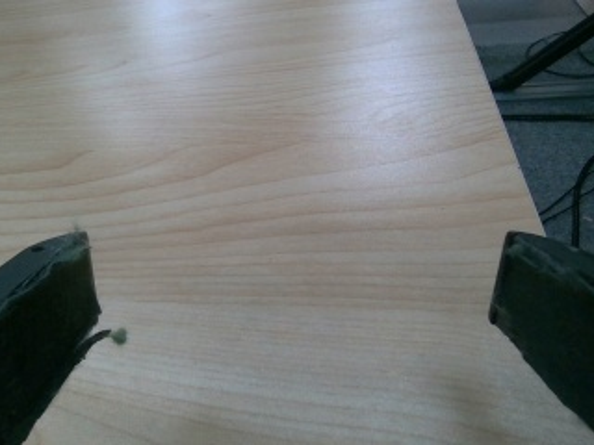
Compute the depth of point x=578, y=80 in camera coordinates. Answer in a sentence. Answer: Judging by eye, point x=578, y=80 is 135.4 centimetres from the camera.
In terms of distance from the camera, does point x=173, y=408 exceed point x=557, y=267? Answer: Yep.
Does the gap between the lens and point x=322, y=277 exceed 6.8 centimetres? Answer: Yep.
